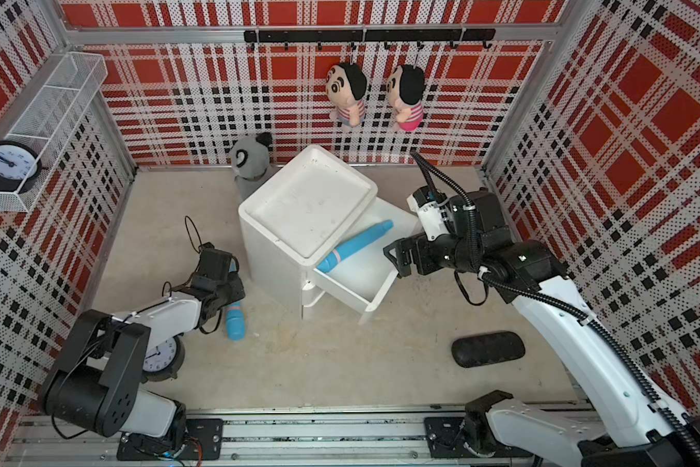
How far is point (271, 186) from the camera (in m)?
0.828
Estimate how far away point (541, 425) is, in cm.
54.2
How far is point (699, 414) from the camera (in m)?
0.630
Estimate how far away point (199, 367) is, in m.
0.858
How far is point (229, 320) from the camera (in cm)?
87.2
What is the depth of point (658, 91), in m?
0.696
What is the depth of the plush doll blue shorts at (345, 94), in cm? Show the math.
Physical span ≈ 16.4 cm
Edge pixels: (345, 61), (345, 127)
Span in the image = 127 - 61 = 66 px
Focal length ≈ 380 px
Depth = focal length * physical span / span in the image = 380 * 16.4 / 66 = 94.4 cm
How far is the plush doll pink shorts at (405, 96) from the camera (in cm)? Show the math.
Physical span ≈ 16.3 cm
Edge pixels: (405, 64), (405, 129)
Span in the image = 129 - 64 = 65 px
Depth = focal length * physical span / span in the image = 380 * 16.3 / 65 = 95.3 cm
